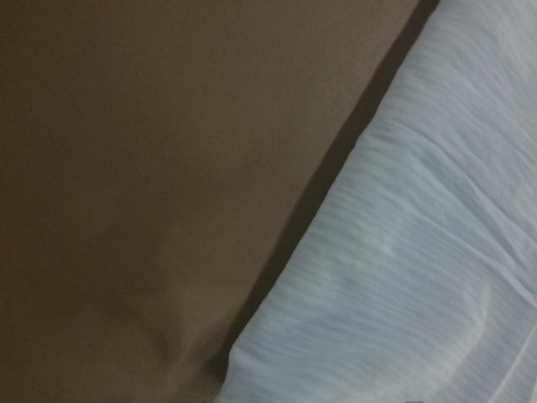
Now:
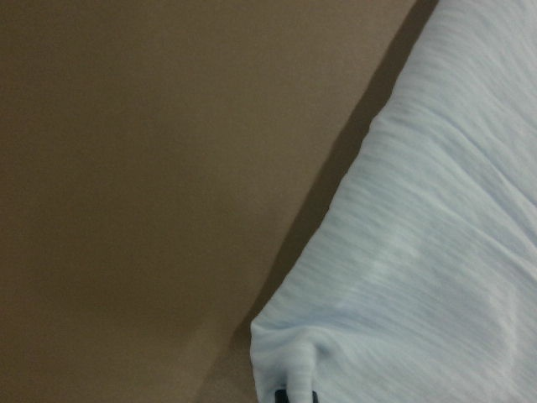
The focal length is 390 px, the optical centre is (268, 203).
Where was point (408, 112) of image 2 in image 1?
[389, 129]
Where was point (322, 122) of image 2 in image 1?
[315, 136]
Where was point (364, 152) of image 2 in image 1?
[349, 164]
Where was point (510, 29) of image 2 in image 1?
[484, 57]
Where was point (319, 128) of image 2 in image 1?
[312, 141]
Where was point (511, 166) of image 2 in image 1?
[482, 178]
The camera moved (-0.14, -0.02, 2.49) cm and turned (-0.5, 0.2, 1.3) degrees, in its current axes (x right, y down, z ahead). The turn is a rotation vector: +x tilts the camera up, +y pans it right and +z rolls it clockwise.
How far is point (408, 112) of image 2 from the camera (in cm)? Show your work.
In image 1: (389, 129)
Lens distortion: small
With the camera's turn undone = (389, 129) rotated by (0.5, -0.2, -1.3) degrees = (386, 123)
Parallax in x = 386 − 408 = -22 px
Pixels from centre = 386 − 268 = 118 px
Depth = (focal length × move right − pixels from centre × move ahead) ÷ parallax = (390 × (-0.14) − 118 × 2.49) ÷ (-22) = (-54.6 − 293.82) ÷ (-22) = -348.42 ÷ (-22) = 15.8 cm
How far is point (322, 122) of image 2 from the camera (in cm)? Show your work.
In image 1: (315, 136)
Lens distortion: small
With the camera's turn undone = (315, 136) rotated by (0.5, -0.2, -1.3) degrees = (312, 131)
Parallax in x = 312 − 322 = -10 px
Pixels from centre = 312 − 268 = 44 px
Depth = (focal length × move right − pixels from centre × move ahead) ÷ parallax = (390 × (-0.14) − 44 × 2.49) ÷ (-10) = (-54.6 − 109.56) ÷ (-10) = -164.16 ÷ (-10) = 16.4 cm
